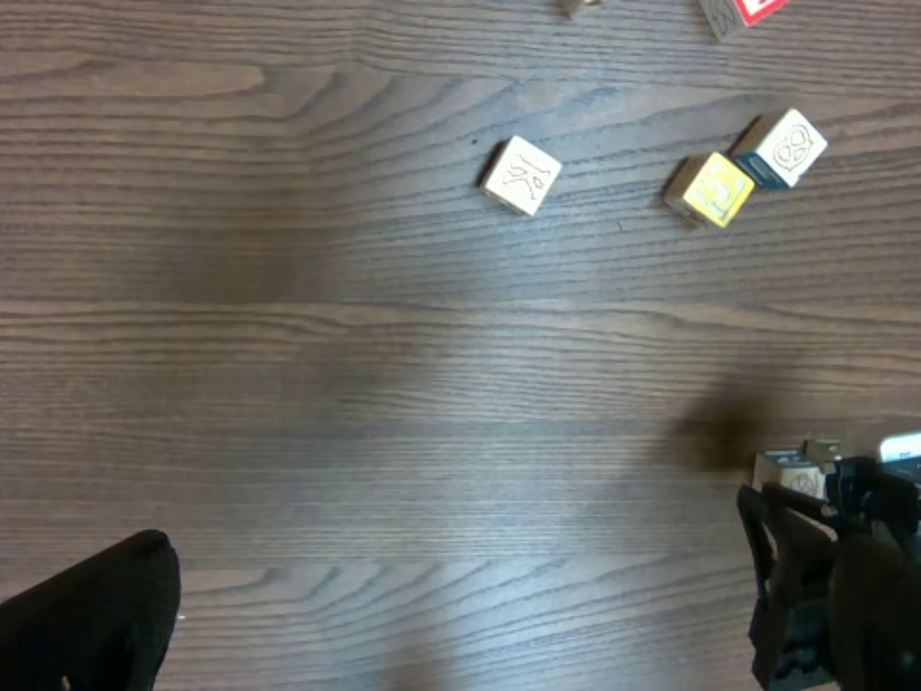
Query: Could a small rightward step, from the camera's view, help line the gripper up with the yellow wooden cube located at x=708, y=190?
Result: yes
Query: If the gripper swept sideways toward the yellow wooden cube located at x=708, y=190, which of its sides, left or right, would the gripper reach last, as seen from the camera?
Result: right
